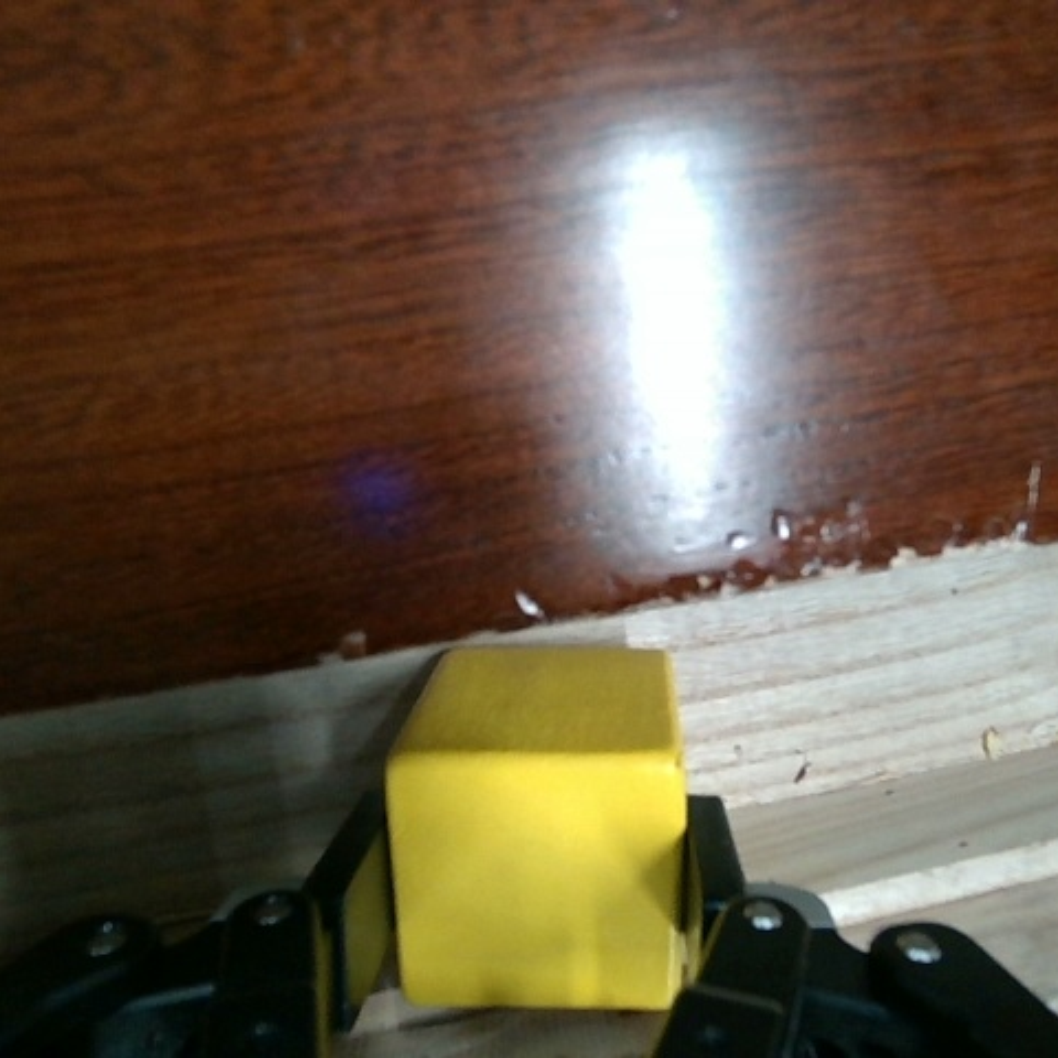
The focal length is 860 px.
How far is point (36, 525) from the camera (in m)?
0.092
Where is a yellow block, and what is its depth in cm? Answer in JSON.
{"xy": [536, 770], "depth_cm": 13.7}
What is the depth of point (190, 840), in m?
0.181
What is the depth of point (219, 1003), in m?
0.093
